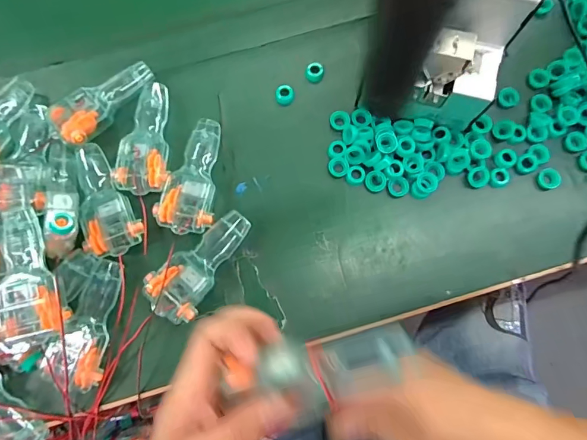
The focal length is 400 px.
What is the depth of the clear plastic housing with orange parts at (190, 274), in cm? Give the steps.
Endpoints: (149, 304), (251, 225)
Actual span ~ 13.2 cm
Apparent span = sqrt((251 - 149)**2 + (304 - 225)**2) = 129 px
Distance from the camera = focal length * actual span / apparent span = 400 * 13.2 / 129 = 40.9 cm
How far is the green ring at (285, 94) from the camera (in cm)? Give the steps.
Endpoints: (285, 84), (285, 106)
Actual span ~ 2.5 cm
Apparent span = 106 - 84 = 22 px
Distance from the camera = focal length * actual span / apparent span = 400 * 2.5 / 22 = 45.5 cm
